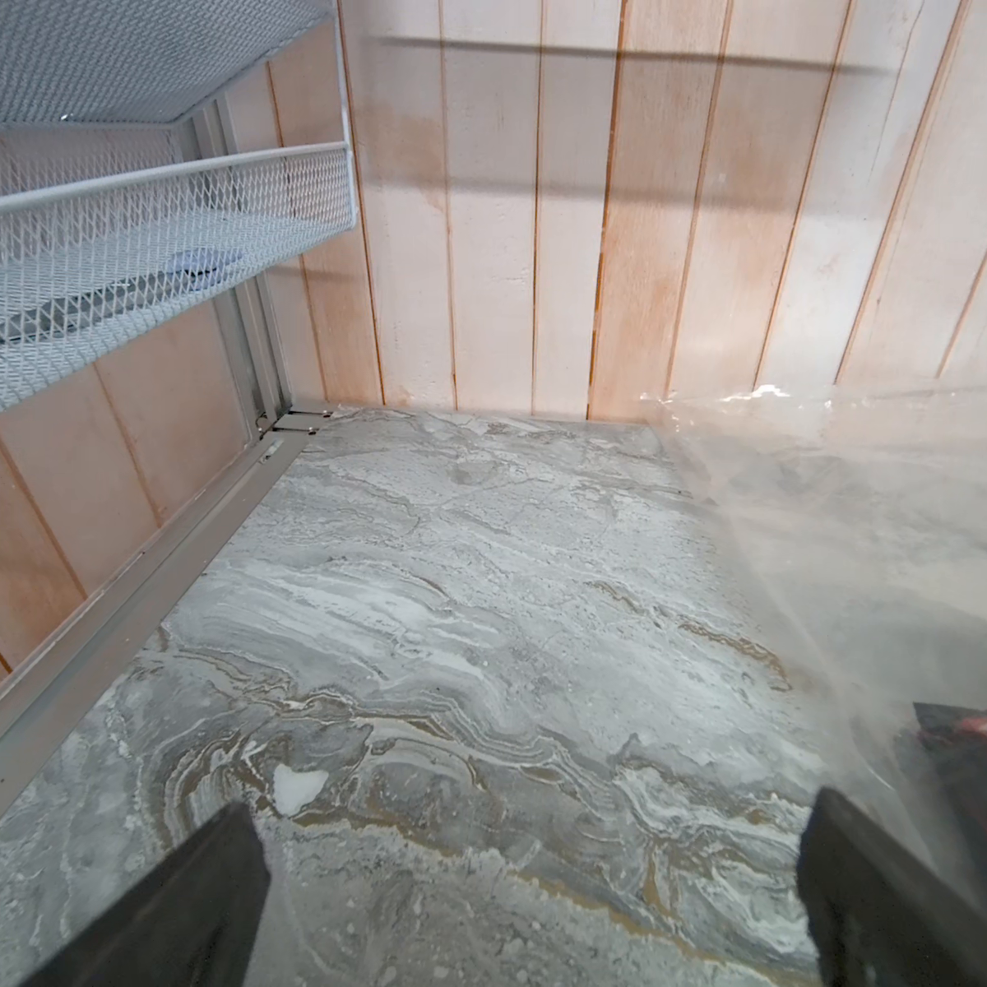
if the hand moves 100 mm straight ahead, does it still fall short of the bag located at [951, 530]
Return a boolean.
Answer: true
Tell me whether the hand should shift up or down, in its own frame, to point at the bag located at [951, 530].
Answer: down
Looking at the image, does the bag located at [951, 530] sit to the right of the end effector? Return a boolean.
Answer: true
